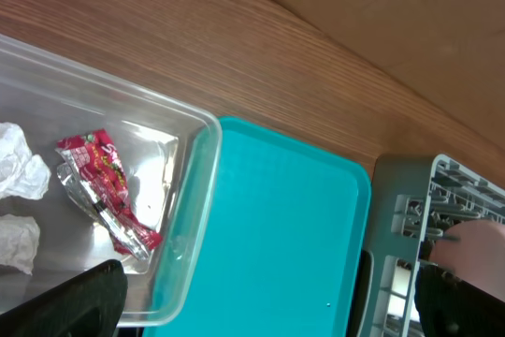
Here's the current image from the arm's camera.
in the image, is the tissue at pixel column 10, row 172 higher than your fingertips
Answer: Yes.
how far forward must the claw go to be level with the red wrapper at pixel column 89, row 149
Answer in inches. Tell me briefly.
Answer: Around 7.6 inches to go.
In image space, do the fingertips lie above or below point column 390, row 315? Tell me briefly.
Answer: In the photo, the fingertips are above point column 390, row 315.
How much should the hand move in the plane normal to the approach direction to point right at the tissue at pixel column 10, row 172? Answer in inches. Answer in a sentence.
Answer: Go 9.0 inches left and 1.8 inches down.
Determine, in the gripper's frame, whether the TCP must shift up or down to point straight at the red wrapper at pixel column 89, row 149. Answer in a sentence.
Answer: Shift down.
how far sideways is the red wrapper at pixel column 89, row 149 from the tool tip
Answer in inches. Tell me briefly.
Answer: 6.8 inches left.
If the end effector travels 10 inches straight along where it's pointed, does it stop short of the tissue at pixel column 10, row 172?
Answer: No
